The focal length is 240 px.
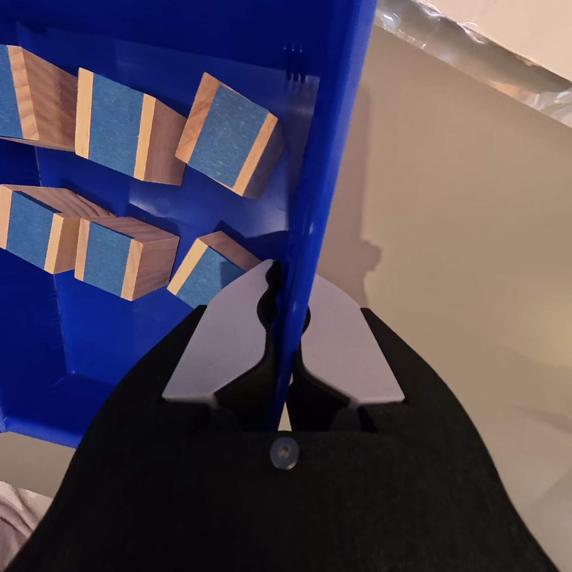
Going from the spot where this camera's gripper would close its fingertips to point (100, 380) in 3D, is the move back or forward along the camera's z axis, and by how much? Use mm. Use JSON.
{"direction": "forward", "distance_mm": 81}

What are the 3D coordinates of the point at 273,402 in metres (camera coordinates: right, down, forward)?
(-0.005, 0.044, 0.091)

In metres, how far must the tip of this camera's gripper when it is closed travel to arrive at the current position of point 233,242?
0.045

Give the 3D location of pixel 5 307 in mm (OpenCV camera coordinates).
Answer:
(-193, 15, 165)

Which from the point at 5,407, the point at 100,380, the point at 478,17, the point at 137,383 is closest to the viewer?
the point at 137,383

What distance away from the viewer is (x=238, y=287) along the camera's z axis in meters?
0.104

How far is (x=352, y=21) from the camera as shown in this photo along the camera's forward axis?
0.198 ft

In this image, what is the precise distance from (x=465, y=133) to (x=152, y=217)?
0.204 m

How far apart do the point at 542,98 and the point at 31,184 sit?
315 millimetres

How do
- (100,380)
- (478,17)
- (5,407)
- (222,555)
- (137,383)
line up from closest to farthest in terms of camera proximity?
(222,555) < (137,383) < (478,17) < (5,407) < (100,380)

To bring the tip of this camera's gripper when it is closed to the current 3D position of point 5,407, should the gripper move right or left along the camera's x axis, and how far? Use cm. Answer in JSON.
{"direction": "left", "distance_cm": 20.7}

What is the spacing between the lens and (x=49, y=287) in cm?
18.9

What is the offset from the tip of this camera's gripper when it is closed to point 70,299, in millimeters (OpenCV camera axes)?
(-177, 21, 55)

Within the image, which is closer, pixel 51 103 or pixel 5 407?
pixel 51 103

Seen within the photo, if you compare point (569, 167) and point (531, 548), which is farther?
point (569, 167)

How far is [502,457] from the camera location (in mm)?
206

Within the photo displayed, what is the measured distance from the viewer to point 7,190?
0.134 metres

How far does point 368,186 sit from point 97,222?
16.6 cm

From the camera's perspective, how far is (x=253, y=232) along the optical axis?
6.47 inches

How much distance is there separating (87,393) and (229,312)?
21.6 cm

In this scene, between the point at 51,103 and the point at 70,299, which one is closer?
the point at 51,103

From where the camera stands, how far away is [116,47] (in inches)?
5.40

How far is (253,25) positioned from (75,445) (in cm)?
29.2

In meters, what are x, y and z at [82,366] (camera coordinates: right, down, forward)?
(-0.186, 0.073, 0.219)

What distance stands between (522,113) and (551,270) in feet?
0.319

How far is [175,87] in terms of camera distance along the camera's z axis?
0.141 m

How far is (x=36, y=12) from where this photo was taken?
0.399 feet
